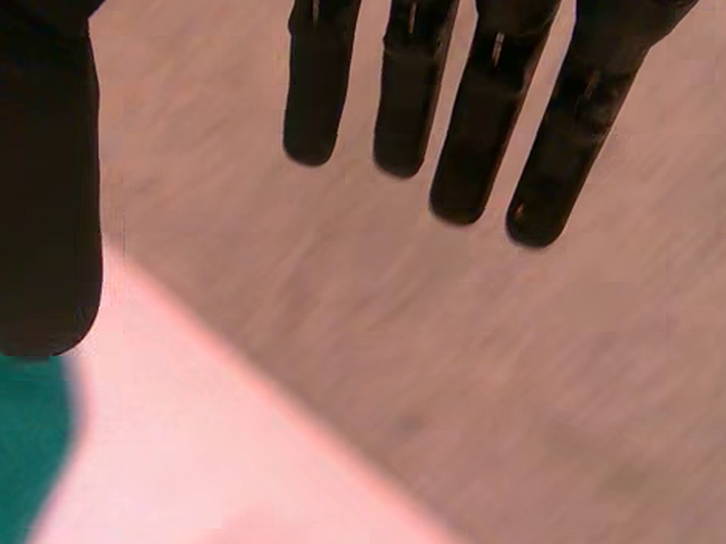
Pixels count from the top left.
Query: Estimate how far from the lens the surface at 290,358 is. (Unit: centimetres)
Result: about 67.2 centimetres
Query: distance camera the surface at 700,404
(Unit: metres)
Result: about 0.549 metres
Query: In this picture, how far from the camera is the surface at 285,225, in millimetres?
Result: about 676 millimetres
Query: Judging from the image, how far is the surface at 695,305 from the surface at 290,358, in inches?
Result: about 15.6 inches
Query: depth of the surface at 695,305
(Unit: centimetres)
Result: about 55.2 centimetres
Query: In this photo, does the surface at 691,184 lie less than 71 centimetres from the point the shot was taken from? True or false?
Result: true
